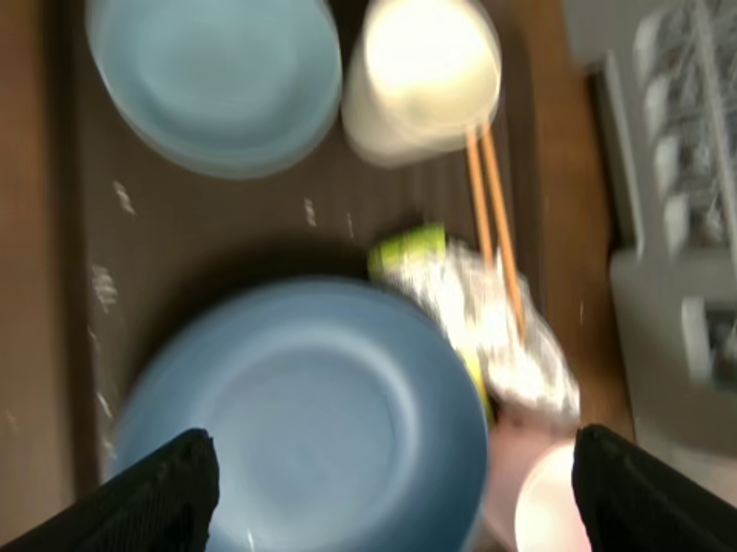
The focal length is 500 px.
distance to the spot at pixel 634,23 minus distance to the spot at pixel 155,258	0.044 metres
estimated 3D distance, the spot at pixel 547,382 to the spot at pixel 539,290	0.072 metres
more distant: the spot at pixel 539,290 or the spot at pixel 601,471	The spot at pixel 539,290
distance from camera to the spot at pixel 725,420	0.320 metres
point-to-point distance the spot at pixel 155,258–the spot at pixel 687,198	0.335 metres
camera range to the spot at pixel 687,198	0.320 metres
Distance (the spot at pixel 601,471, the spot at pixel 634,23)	0.354 metres
